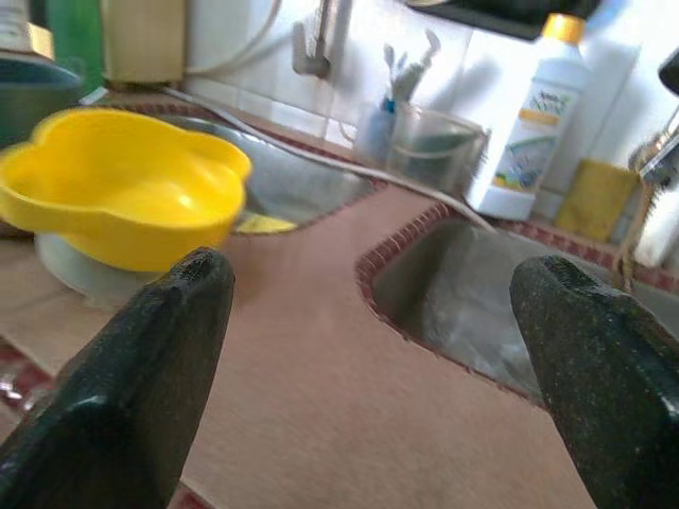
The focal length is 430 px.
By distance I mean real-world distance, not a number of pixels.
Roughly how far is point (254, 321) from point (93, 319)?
0.084 metres

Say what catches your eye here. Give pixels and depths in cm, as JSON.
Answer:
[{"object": "bowl", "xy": [127, 190], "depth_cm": 26.9}]

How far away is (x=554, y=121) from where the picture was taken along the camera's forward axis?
0.473m

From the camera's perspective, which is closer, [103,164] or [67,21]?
[103,164]

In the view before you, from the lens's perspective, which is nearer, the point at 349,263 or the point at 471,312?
the point at 349,263

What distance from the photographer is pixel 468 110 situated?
0.592m

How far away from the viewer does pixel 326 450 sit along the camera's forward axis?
18.4 centimetres

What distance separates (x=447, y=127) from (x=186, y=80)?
0.552 meters

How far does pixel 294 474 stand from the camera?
171 millimetres

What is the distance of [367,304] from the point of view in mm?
293

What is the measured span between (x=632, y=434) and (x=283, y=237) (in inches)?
12.31

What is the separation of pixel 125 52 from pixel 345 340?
0.644 m

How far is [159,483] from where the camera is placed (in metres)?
0.065

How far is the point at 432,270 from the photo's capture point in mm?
507

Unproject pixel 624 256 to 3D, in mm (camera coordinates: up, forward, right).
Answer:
(-8, 487, 329)

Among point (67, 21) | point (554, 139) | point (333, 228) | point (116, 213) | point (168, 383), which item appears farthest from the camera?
point (67, 21)

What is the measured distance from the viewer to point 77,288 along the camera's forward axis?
0.228 metres

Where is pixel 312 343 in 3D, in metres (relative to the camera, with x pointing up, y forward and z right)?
(-0.054, 0.245, -0.015)
